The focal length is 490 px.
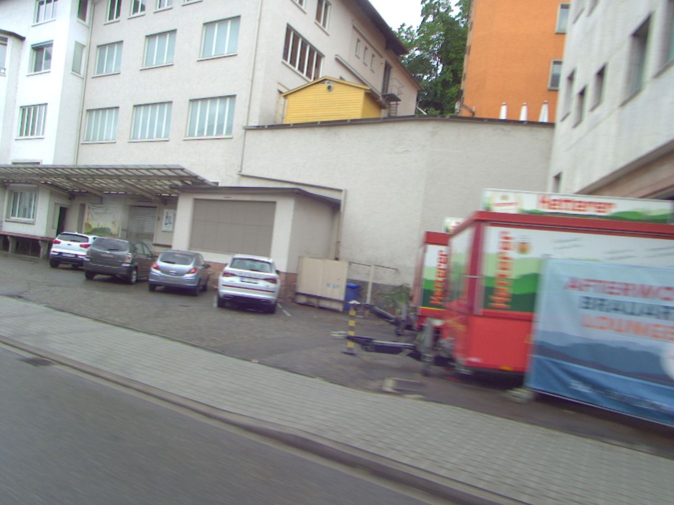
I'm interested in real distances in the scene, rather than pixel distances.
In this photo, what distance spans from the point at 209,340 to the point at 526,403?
5.69m

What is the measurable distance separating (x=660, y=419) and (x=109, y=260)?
648 inches

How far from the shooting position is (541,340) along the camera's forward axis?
22.8ft

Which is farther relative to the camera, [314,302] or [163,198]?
[163,198]

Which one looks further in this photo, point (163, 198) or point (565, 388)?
point (163, 198)

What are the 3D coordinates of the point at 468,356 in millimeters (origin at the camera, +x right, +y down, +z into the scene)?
(1896, 1456, 7173)

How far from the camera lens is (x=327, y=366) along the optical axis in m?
8.09

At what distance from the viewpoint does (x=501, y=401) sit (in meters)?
6.92

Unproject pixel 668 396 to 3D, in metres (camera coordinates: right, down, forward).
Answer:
(3.87, 1.63, 5.88)

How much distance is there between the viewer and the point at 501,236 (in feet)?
23.8

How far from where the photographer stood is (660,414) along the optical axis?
232 inches

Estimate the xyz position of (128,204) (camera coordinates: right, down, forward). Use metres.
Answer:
(-12.70, -2.78, 29.64)

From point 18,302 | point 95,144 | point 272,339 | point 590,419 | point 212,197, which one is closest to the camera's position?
point 590,419

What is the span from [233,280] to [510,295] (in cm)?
892

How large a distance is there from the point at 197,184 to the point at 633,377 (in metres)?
19.8

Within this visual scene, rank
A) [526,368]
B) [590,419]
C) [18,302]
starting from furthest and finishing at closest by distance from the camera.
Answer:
[18,302] > [526,368] > [590,419]

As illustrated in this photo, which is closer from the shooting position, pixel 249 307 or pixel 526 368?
pixel 526 368

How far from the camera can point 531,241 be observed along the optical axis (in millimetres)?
7204

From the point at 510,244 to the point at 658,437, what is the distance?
291 centimetres

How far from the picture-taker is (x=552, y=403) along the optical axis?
722cm

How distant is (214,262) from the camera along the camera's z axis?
21.0 m

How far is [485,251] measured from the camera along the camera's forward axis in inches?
285

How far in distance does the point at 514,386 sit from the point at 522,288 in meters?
1.91
